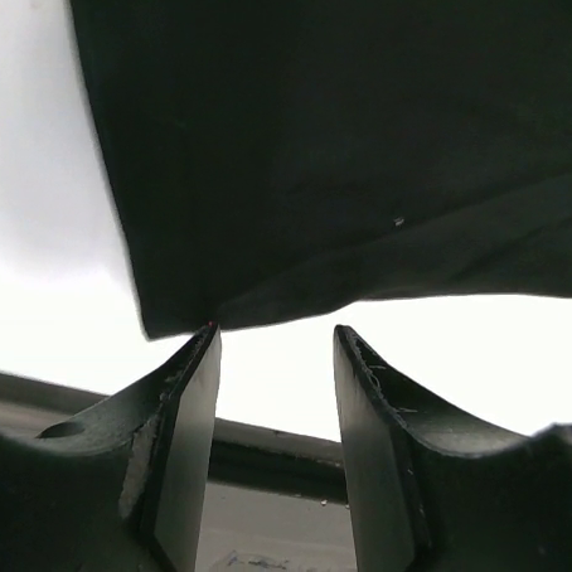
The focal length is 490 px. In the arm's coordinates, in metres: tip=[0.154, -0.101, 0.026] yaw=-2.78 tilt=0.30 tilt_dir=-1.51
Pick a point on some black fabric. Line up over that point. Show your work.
Black fabric: pixel (328, 137)
Spot straight below the gripper: (270, 300)
Offset right in the picture: about 0.017 m
Offset up in the picture: about 0.053 m
Picture right, in the arm's axes = (cos(yaw), sin(yaw)) = (cos(-2.78), sin(-2.78)) = (-0.935, -0.354)
Picture up, in the arm's axes = (-sin(yaw), cos(yaw)) = (0.354, -0.935)
Move = offset right * picture right + offset up * picture up = 0.017 * (-0.935, -0.354) + 0.053 * (0.354, -0.935) = (0.003, -0.056) m
Target = tip + move = (0.154, -0.101) + (0.003, -0.056) = (0.157, -0.157) m
Distance to move = sqrt(0.003^2 + (-0.056)^2) = 0.056 m
Lined up before the move (within 0.02 m)? 0.056 >= 0.02, so no
